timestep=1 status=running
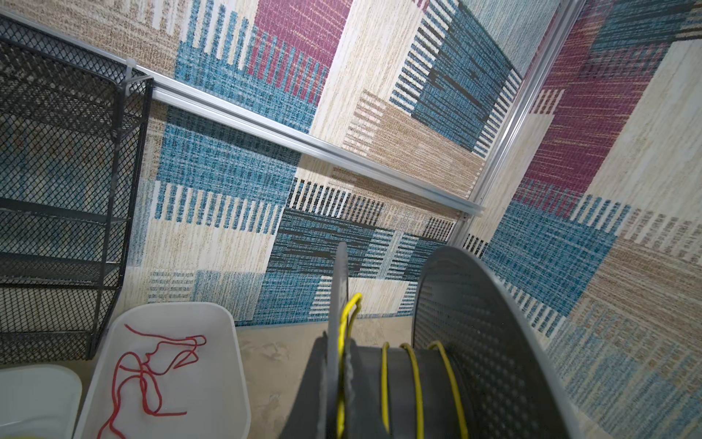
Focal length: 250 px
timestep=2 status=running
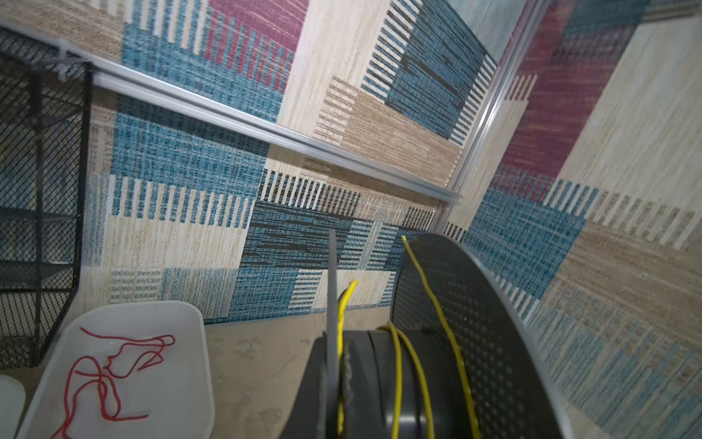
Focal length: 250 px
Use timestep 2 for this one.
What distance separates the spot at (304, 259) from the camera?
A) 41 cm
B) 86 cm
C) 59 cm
C
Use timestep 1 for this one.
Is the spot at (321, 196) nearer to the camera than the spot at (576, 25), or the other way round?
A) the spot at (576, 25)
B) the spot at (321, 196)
B
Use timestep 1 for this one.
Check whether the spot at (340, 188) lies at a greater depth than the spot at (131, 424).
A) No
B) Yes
B
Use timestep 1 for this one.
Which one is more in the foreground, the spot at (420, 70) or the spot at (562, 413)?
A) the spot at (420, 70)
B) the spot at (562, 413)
B
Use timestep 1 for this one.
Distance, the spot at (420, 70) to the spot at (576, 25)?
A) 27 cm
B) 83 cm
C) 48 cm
C
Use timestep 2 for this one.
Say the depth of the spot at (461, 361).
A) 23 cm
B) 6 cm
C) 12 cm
C
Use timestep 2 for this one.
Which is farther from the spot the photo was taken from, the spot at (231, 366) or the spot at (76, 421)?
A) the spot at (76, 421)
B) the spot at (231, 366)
B
